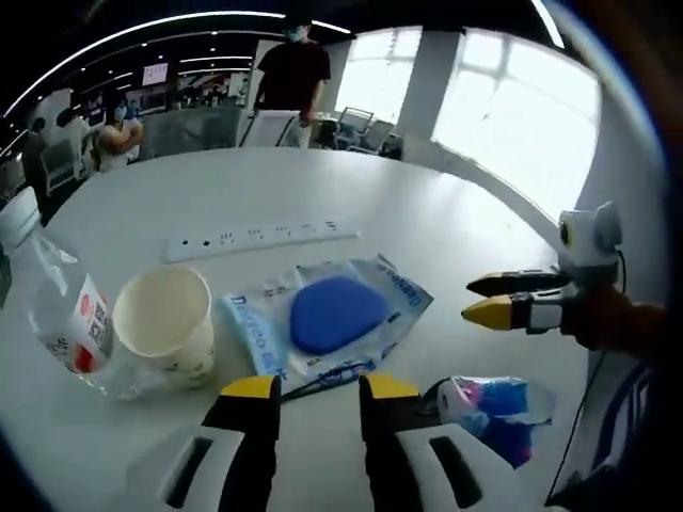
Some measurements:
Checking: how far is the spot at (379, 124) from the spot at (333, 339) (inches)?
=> 103.7 in
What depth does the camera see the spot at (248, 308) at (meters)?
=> 0.199 m
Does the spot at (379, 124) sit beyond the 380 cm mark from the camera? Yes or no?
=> no
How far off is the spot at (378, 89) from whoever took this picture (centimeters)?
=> 241.1 cm
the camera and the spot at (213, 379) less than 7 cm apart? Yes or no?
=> no
